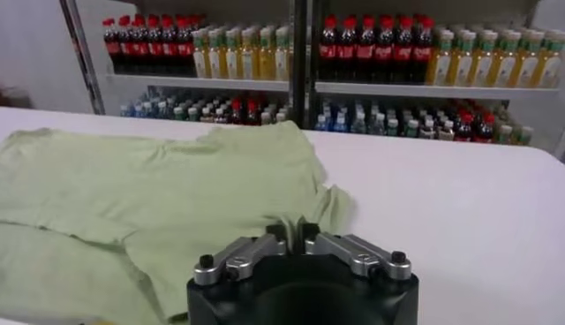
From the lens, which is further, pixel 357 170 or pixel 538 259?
pixel 357 170

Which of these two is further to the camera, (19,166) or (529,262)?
(19,166)

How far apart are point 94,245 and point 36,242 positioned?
61 millimetres

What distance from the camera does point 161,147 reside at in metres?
0.480

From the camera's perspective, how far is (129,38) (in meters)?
1.278

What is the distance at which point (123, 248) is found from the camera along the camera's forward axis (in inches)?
11.46

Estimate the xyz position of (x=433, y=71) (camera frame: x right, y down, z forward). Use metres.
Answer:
(0.565, -0.360, 1.116)

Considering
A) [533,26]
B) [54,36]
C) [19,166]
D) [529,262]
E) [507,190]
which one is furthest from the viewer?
[54,36]

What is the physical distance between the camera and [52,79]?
2162 millimetres

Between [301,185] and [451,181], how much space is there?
0.205 meters

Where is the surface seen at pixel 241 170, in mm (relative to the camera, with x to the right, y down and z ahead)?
(-64, 7, 422)

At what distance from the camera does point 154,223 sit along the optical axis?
0.326 m

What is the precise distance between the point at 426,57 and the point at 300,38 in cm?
48.4

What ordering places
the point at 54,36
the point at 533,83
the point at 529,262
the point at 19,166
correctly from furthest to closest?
the point at 54,36, the point at 533,83, the point at 19,166, the point at 529,262

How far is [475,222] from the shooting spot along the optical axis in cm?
32.4

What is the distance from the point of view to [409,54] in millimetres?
1106

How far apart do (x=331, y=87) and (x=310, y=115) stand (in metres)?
0.137

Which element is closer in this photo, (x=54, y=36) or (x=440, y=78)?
(x=440, y=78)

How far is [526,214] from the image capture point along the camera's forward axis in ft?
1.104

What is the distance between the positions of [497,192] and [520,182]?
0.171 ft

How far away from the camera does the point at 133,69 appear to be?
1344 mm

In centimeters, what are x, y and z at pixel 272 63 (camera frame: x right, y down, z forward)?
(-5.6, -42.9, 122.0)

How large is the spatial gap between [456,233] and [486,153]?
0.766 feet
